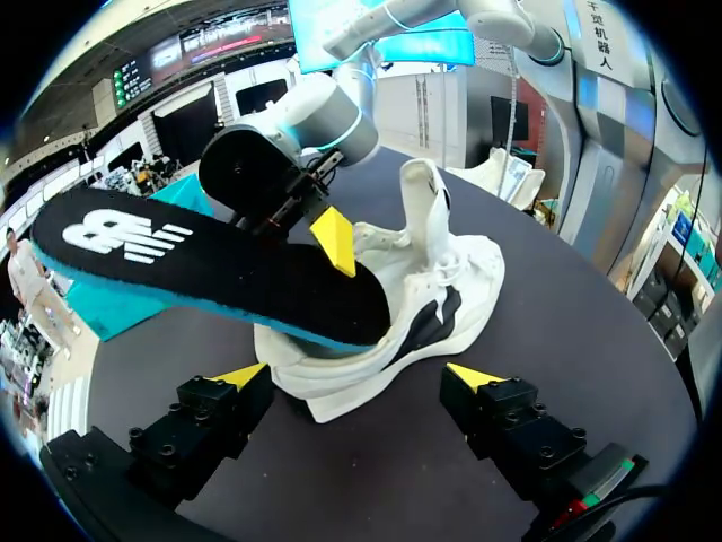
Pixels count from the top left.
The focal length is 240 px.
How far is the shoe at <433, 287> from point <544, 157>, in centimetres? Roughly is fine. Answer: 251
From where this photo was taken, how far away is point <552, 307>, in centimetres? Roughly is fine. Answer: 24
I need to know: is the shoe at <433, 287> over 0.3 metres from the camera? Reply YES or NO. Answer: NO.
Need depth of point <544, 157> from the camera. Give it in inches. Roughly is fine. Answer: 62
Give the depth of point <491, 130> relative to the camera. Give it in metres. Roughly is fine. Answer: 1.42
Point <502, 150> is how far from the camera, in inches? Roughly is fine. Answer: 47
